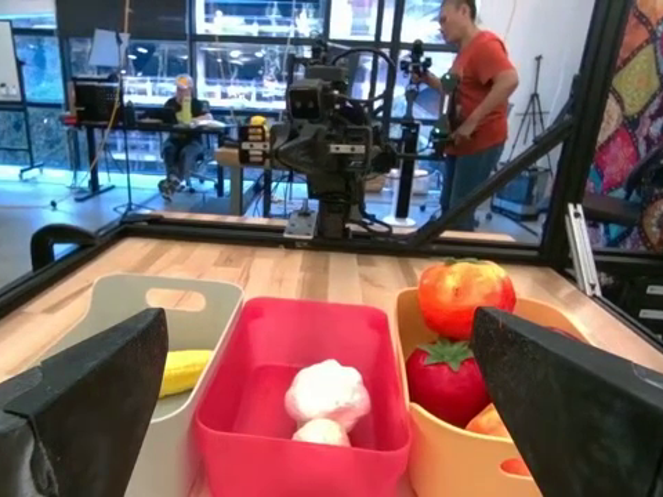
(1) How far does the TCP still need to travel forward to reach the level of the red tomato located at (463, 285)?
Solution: That'd be 8.5 inches.
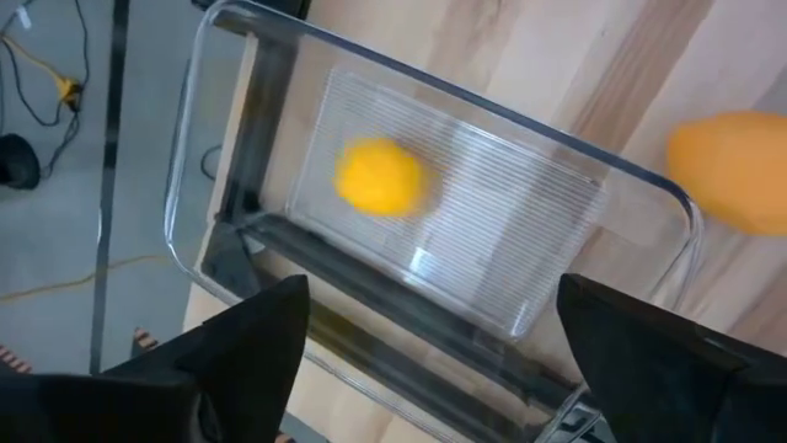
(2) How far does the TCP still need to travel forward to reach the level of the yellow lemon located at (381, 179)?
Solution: That'd be 5.4 inches.
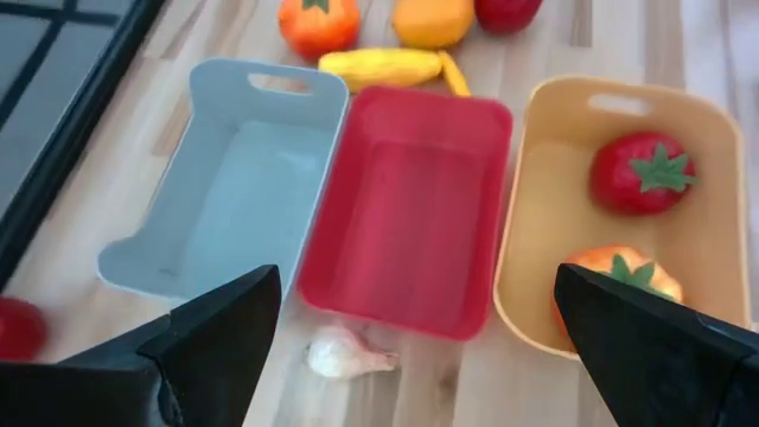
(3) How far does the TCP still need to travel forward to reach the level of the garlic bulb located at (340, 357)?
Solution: That'd be 4.7 inches.
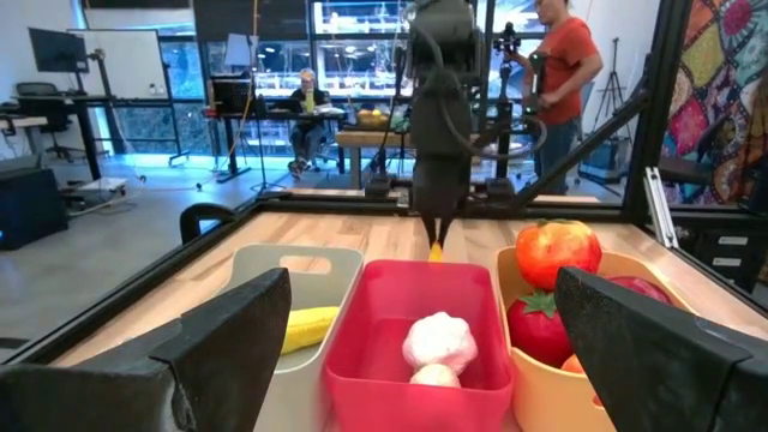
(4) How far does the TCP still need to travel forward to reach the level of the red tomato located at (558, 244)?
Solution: That'd be 8.4 inches.
